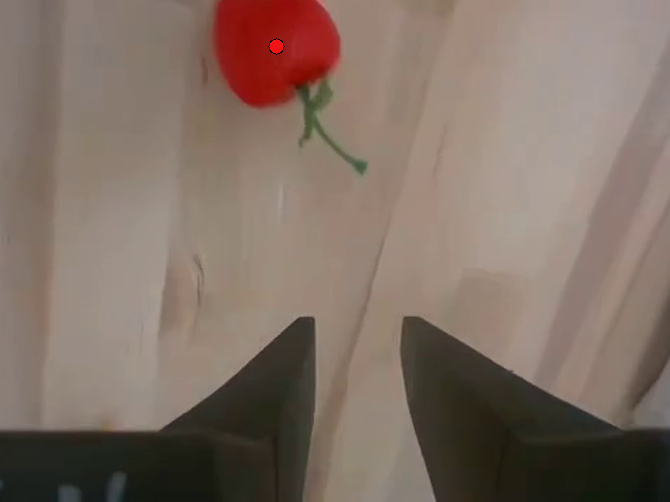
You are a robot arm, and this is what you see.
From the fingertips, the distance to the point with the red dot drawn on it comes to 4 in.
